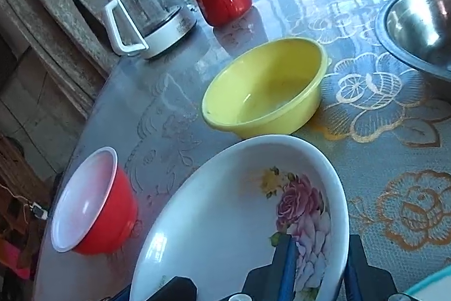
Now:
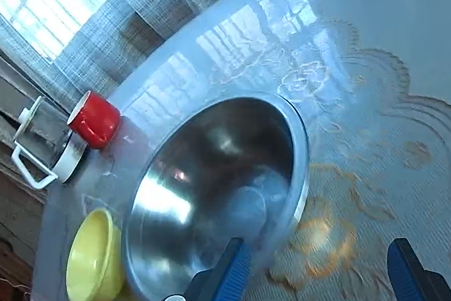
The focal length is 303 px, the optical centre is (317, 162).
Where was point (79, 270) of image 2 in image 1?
[220, 104]
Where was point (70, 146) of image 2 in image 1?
[176, 20]
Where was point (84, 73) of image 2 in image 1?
out of view
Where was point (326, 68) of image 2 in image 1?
out of view
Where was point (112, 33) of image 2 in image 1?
out of view
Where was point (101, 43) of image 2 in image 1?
out of view
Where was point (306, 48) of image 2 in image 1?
out of view
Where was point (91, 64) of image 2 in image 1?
out of view
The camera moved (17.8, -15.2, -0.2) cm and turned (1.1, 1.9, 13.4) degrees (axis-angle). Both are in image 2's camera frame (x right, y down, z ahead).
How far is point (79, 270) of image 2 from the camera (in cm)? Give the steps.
In image 1: (220, 104)
Lens distortion: too large to triangulate
Depth ≈ 26.0 cm
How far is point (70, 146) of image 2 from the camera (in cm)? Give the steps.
In image 1: (176, 20)
Lens distortion: too large to triangulate
Depth ≈ 47.7 cm
